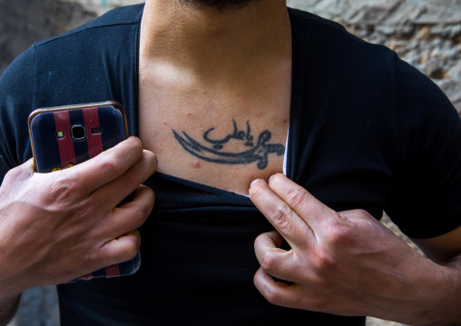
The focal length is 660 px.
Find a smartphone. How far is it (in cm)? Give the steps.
Pixel: (79, 146)
Edge pixels: (66, 106), (117, 275)
Size in the image = √((117 - 66)² + (275 - 106)²) = 177 px
True size ≈ 14.3 cm
Depth = focal length × true size / size in the image = 660 × 14.3 / 177 = 53.3 cm
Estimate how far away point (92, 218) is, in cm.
53.0
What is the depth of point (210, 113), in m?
0.593
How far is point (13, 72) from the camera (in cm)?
59.5
